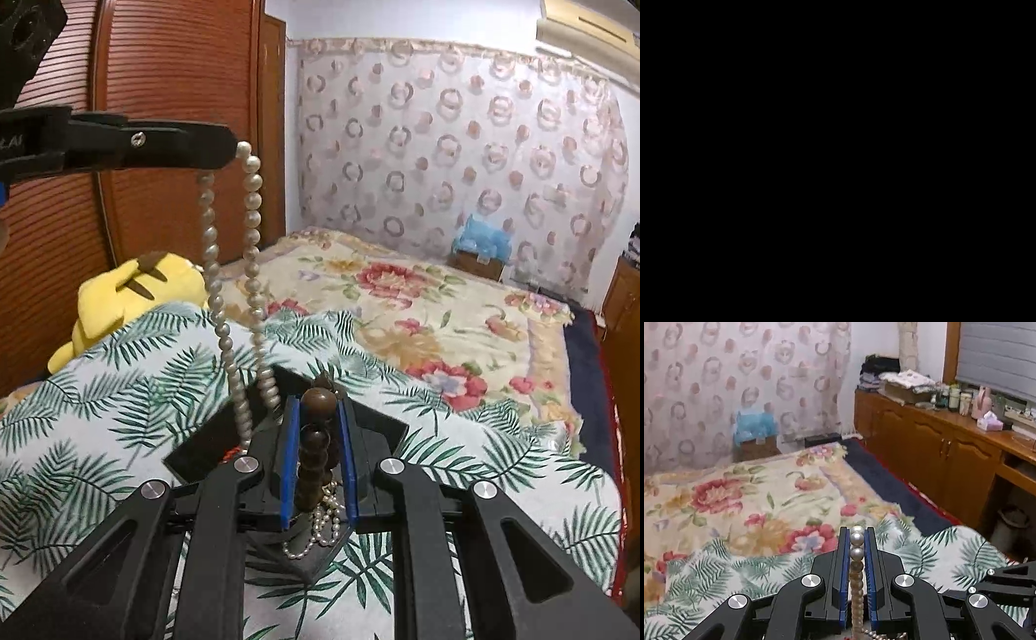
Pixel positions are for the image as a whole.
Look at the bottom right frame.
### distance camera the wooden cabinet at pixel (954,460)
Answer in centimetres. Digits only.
137.8

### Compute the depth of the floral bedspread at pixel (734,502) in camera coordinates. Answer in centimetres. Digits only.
99.1

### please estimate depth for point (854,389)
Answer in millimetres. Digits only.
2200

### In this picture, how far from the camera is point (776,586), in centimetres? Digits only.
60.1

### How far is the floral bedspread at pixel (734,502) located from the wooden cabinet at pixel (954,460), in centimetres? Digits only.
127.8

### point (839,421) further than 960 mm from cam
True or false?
true

